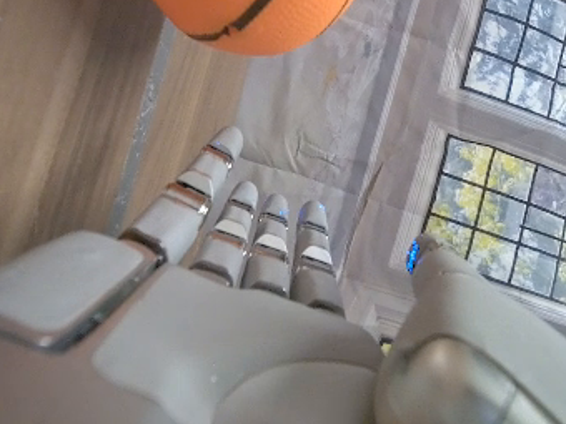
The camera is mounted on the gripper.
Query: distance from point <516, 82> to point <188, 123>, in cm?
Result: About 47.8 cm
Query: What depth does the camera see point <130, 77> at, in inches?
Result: About 8.5 in
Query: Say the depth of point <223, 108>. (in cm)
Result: About 43.9 cm
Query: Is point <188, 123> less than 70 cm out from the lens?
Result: Yes
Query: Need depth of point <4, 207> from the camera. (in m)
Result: About 0.150 m
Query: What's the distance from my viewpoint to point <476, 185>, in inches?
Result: About 20.3 in
